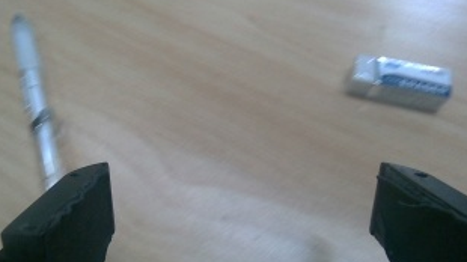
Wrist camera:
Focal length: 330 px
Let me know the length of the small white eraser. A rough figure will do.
~45 mm

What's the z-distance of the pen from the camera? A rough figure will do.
~152 mm

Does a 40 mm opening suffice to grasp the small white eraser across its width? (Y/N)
Y

